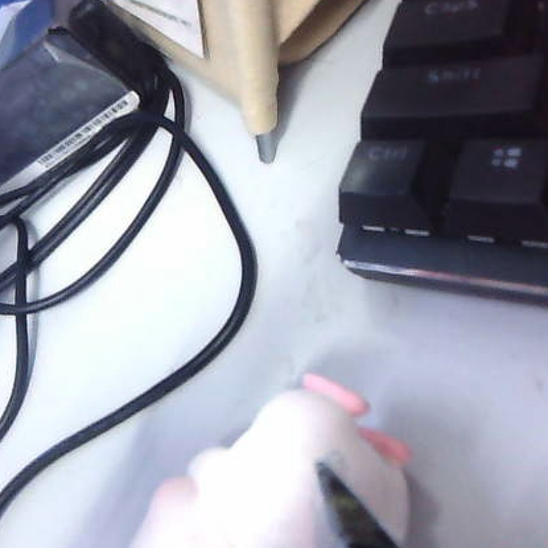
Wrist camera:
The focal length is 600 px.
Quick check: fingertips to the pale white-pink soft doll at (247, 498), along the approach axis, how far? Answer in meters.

0.010

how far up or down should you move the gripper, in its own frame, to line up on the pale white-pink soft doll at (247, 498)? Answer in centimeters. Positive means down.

2.1

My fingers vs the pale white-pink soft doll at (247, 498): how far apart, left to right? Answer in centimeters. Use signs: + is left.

-1.9

